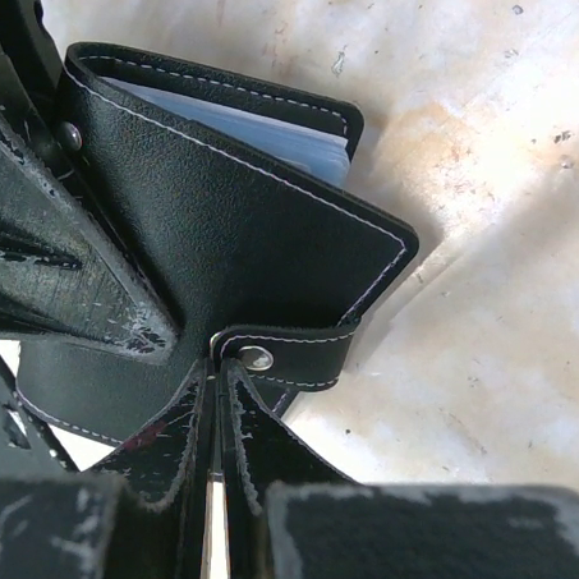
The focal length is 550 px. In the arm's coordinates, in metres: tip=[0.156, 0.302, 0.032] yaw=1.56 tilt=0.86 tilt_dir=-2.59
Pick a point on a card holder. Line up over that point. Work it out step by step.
Card holder: pixel (269, 256)
Where the gripper would land: (256, 353)
Gap right in the image ≈ 0.018 m
Gap up in the image ≈ 0.032 m
Image right, in the arm's axes = (cos(yaw), sin(yaw)) = (cos(1.56), sin(1.56)) = (0.011, 1.000)
Image up, in the arm's axes = (-sin(yaw), cos(yaw)) = (-1.000, 0.011)
Move = gap right × image right + gap up × image up = 0.018 × (0.011, 1.000) + 0.032 × (-1.000, 0.011) = (-0.032, 0.018) m
Goal = tip + move = (0.156, 0.302) + (-0.032, 0.018) = (0.124, 0.320) m
Length of the move = √((-0.032)² + 0.018²) = 0.037 m
Lined up before the move (within 0.02 m)? 0.037 ≥ 0.02, so no
